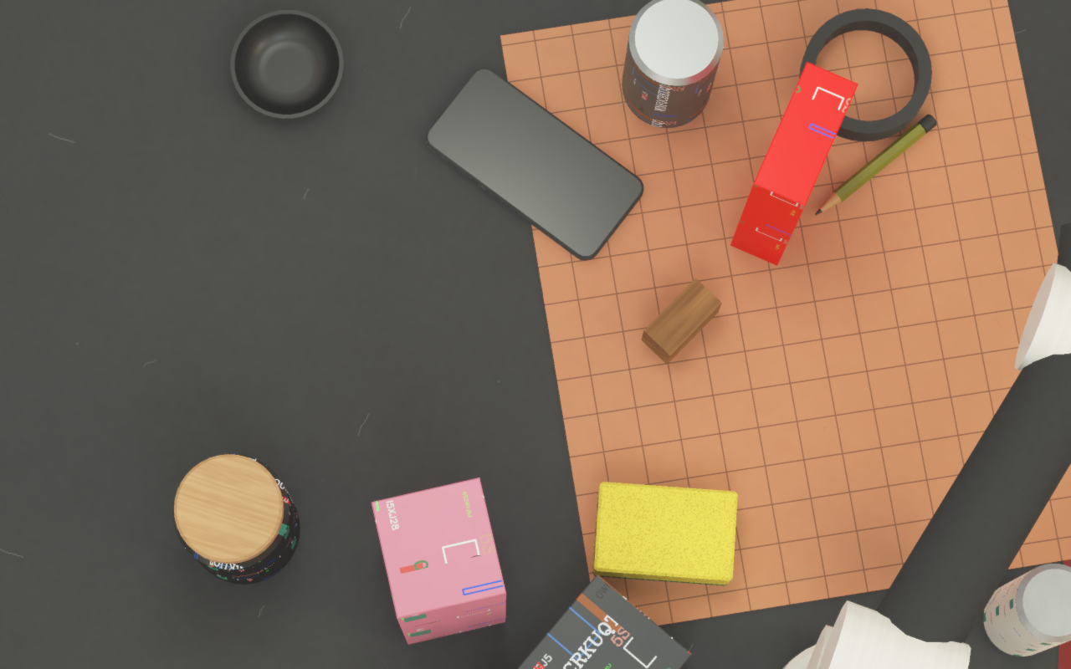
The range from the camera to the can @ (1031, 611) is 6ft.
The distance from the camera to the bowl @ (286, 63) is 7ft.
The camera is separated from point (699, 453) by 7ft.
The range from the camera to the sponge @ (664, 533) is 6ft.
